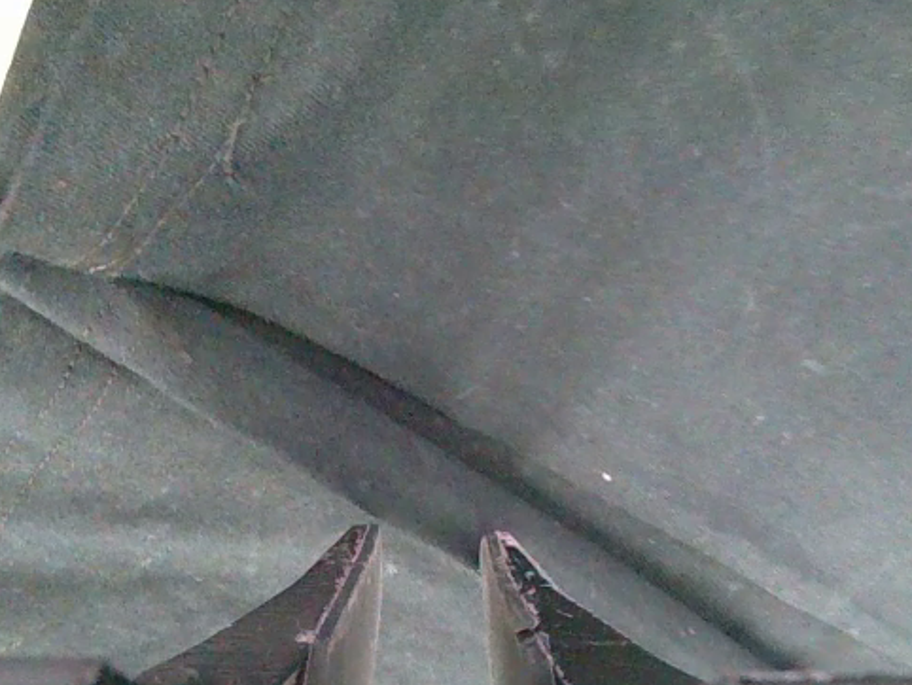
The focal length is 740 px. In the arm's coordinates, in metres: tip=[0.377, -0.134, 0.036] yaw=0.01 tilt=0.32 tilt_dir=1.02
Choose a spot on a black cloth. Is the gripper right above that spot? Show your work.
Black cloth: at (649, 286)
Spot straight below the gripper: (423, 522)
Offset right in the picture ≈ 0.047 m
Offset up in the picture ≈ 0.045 m
Picture right, in the arm's axes = (cos(yaw), sin(yaw)) = (cos(0.01), sin(0.01)) = (1.000, 0.010)
Picture up, in the arm's axes = (-sin(yaw), cos(yaw)) = (-0.010, 1.000)
Move = offset right × picture right + offset up × picture up = 0.047 × (1.000, 0.010) + 0.045 × (-0.010, 1.000) = (0.047, 0.045) m
New position = tip + move = (0.377, -0.134) + (0.047, 0.045) = (0.424, -0.089) m
Length of the move = √(0.047² + 0.045²) = 0.065 m
Lined up (within 0.02 m)? 0.065 ≥ 0.02, so no
